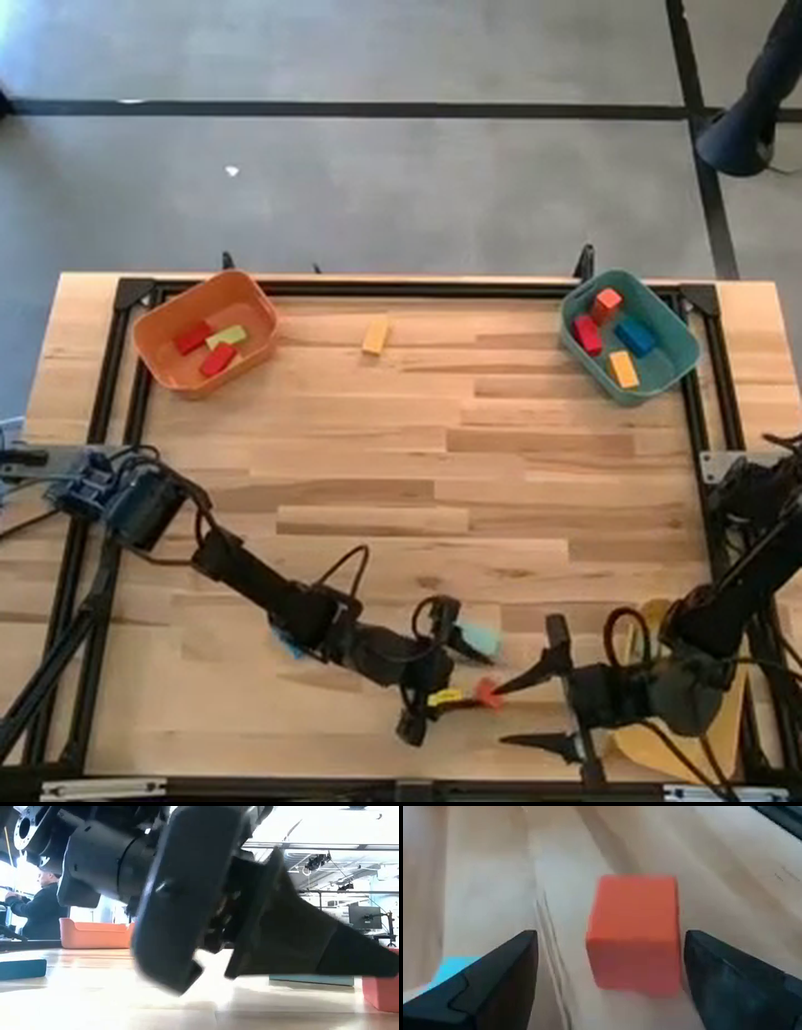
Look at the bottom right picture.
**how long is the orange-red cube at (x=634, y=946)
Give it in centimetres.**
Around 4.1 centimetres long.

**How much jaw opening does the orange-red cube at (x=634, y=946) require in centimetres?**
Somewhere near 2.8 centimetres.

